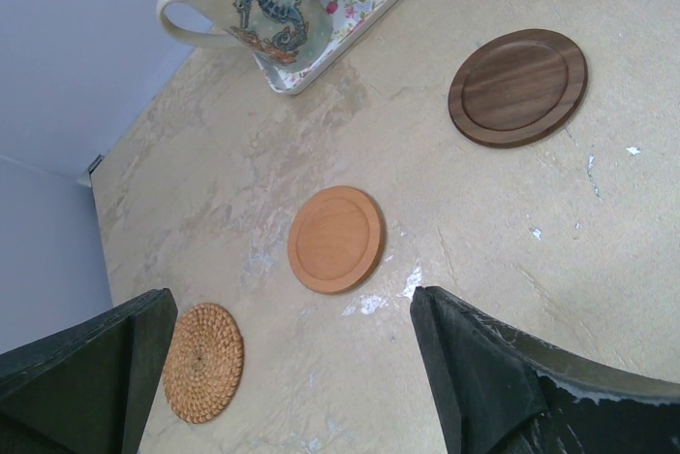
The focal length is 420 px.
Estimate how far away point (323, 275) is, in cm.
33.7
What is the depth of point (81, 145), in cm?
64.3
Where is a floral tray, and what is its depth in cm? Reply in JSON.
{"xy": [355, 19], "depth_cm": 40.0}
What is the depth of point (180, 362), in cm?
40.5
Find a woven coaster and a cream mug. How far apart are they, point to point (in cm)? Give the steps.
Woven coaster: pixel (203, 361), depth ≈ 38.7 cm
Cream mug: pixel (275, 19), depth ≈ 36.1 cm
Offset across the image ≈ 31.3 cm
Depth offset = 38.7 - 36.1 = 2.6 cm
Distance = √(offset across the image² + depth offset²) = √(31.3² + 2.6²) = 31.4 cm
